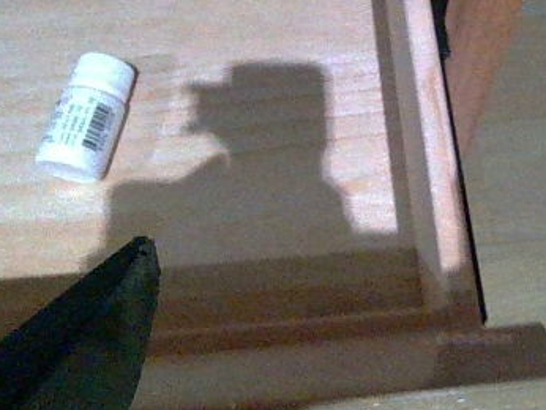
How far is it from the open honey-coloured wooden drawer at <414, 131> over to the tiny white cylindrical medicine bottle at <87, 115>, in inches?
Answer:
~5.8 in
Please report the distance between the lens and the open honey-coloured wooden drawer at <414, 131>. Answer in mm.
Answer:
Its depth is about 250 mm.
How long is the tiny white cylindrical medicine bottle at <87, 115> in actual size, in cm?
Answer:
Best guess, 6.1 cm.
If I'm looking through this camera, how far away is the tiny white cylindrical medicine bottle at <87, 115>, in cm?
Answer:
That's 28.3 cm.
